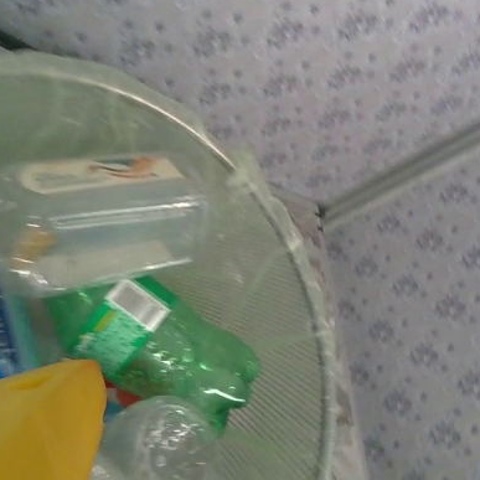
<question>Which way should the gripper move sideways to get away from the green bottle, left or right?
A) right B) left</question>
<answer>A</answer>
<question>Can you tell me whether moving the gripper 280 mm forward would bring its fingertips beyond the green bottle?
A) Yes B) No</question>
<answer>A</answer>
